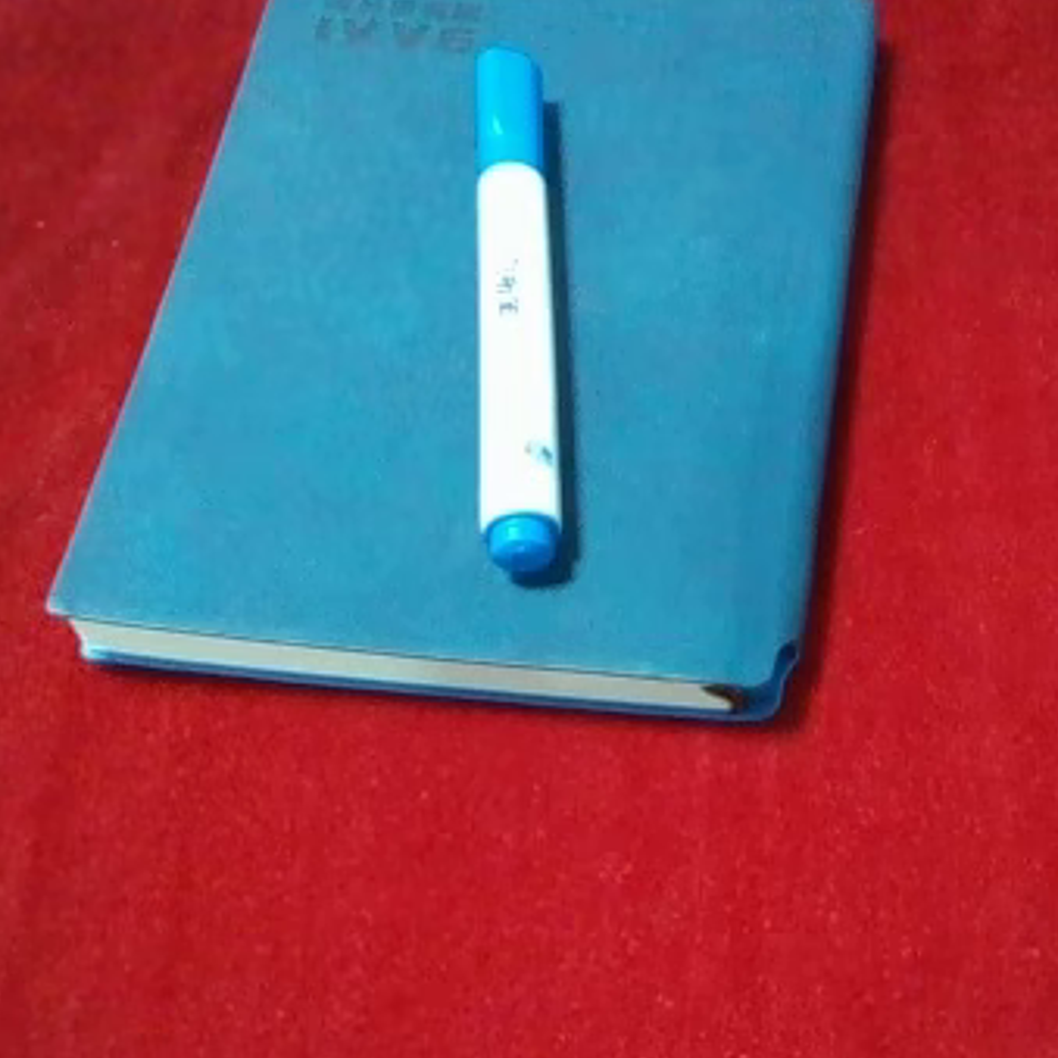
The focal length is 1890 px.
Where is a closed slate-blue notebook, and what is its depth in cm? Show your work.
Location: (332, 438)
Edge pixels: (166, 293), (840, 362)
Size in the image = sqrt((840 - 166)^2 + (362 - 293)^2) = 678 px
Actual size ≈ 15.2 cm
Distance = focal length * actual size / size in the image = 1890 * 15.2 / 678 = 42.4 cm
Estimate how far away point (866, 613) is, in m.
0.396
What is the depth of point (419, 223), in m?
0.437
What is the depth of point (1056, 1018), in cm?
34.8
